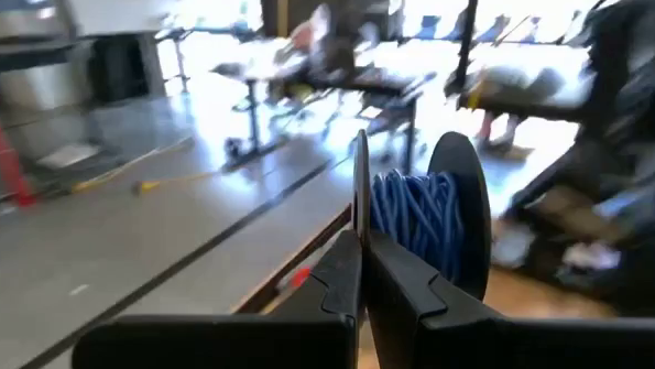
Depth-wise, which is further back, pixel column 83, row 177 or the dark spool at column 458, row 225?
pixel column 83, row 177
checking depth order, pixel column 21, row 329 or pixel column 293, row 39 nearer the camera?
pixel column 21, row 329
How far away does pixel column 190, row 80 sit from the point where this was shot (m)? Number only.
4.41
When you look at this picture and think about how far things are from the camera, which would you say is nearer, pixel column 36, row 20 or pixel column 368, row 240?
pixel column 368, row 240
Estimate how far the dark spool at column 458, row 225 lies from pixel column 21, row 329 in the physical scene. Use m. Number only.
2.14
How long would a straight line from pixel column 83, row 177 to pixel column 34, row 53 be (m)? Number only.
0.97
